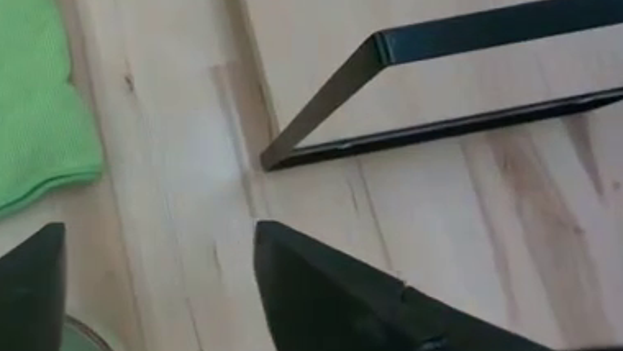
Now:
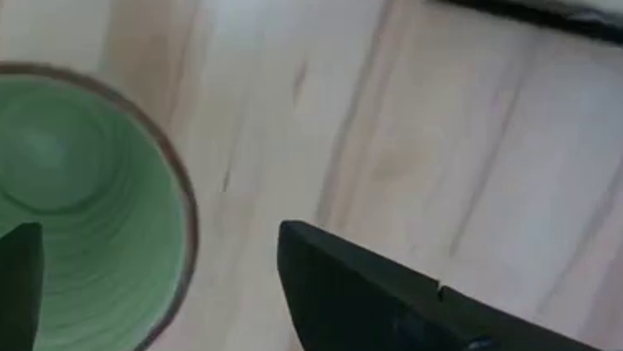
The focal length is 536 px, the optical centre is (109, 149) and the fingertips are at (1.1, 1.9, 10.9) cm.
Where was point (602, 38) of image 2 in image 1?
[392, 145]
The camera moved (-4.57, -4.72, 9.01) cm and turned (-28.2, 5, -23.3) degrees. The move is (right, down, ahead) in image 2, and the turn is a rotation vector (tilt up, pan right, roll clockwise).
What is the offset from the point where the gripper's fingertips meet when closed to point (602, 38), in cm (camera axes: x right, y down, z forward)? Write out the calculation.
In image 1: (392, 145)
Lens distortion: small
Corrected for the turn = (392, 145) rotated by (28.2, -5, 23.3) degrees = (386, -13)
Shift in x = 386 - 602 = -216 px
Pixels from centre = 386 - 109 = 277 px
Depth = (focal length * move right - pixels from centre * move ahead) / shift = (536 * (-4.57) - 277 * 9.01) / (-216) = (-2449.52 - 2495.77) / (-216) = -4945.29 / (-216) = 22.9 cm
Right of the camera: about 21.3 cm
Down from the camera: about -4.8 cm
From the fingertips = (right, down, depth) - fingertips = (21.3, -4.8, 22.9) - (1.1, 1.9, 10.9) = (20.2, -6.7, 12.0) cm
Would closing now pinch that exact spot? no
